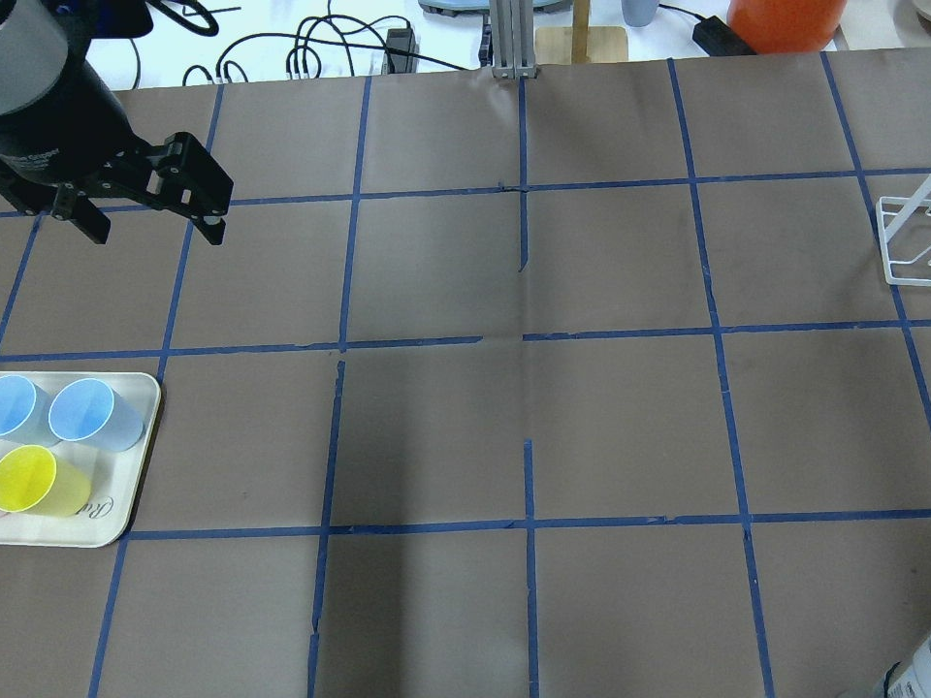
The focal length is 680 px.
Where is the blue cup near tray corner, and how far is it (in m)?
(87, 411), 0.833 m
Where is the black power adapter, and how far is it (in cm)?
(400, 56), 117.9 cm
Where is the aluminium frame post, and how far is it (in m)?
(512, 20), 0.968 m
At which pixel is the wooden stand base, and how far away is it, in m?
(579, 43), 1.143 m
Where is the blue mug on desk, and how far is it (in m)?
(637, 14), 1.191 m
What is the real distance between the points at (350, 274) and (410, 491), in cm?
32.1
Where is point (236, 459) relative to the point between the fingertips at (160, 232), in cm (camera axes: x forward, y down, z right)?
30.8, 22.7, -6.6
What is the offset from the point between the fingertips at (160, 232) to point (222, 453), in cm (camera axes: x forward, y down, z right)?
31.0, 22.0, -8.4
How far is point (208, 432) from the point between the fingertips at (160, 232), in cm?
39.8
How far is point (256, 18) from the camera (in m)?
1.28
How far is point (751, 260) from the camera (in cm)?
91.2
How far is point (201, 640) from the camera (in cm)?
75.0
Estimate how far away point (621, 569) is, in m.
0.76
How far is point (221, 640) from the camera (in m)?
0.75
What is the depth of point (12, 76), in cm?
34.4
